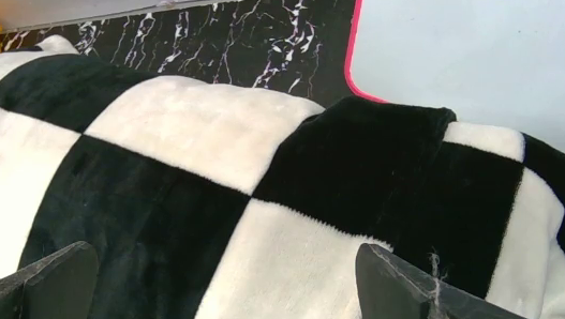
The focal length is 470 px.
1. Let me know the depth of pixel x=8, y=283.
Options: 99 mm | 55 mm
99 mm
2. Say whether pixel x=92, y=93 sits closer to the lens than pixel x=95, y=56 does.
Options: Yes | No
Yes
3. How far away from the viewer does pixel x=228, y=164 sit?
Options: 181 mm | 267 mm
267 mm
